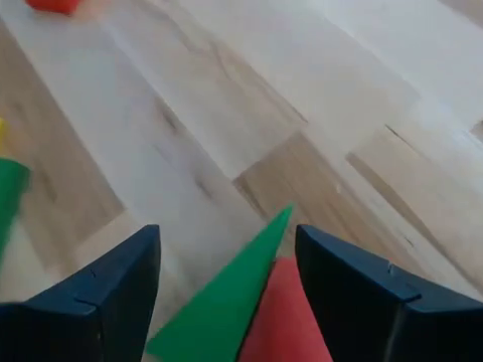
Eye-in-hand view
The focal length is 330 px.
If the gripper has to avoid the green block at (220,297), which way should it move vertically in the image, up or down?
Up
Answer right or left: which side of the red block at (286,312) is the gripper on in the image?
Left
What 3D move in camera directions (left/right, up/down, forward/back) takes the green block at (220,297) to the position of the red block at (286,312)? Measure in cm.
2.6 cm to the right, 1.3 cm down and 2.2 cm forward
